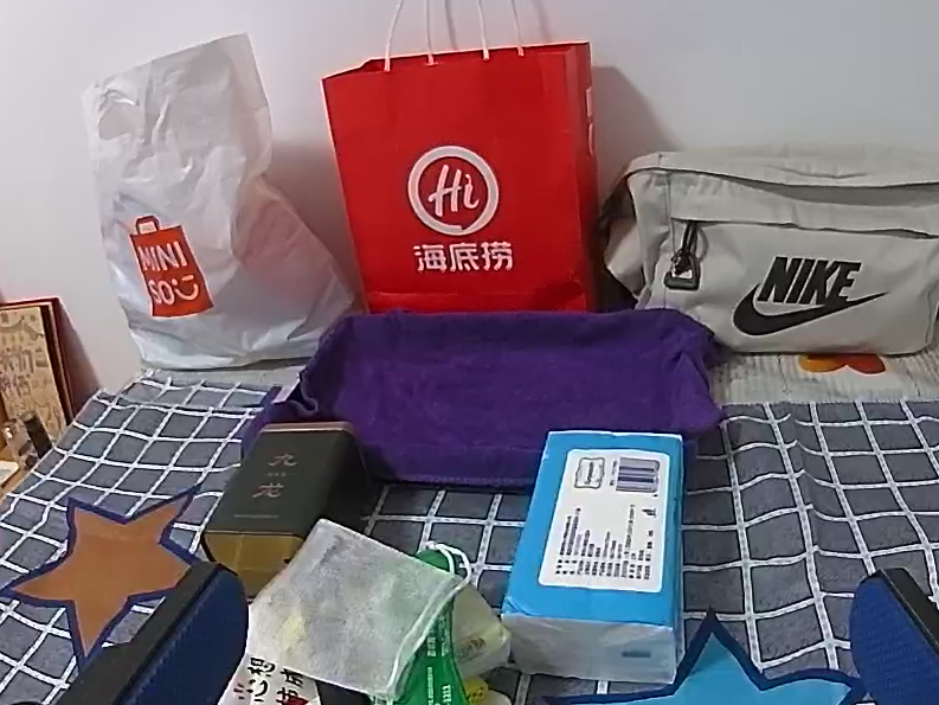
Scanning the photo from right to left, which object comes up first: the blue tissue pack or the brown star?
Answer: the blue tissue pack
Along the camera's left-right direction, which way would the blue tissue pack have to move to get farther from the brown star: left or right?
Answer: right
